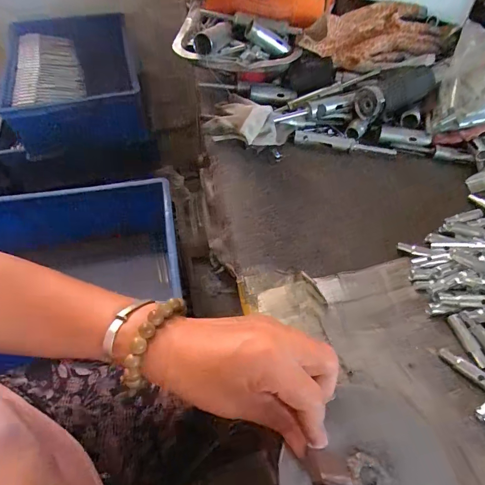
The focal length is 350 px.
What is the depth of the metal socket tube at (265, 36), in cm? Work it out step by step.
Edges: (247, 26), (288, 53)
Physical span: about 7.2 cm
Span in pixels = sqrt((288 - 247)^2 + (53 - 26)^2) = 49 px
Distance from the camera = focal length * physical span / span in pixels = 350 * 7.2 / 49 = 51.4 cm
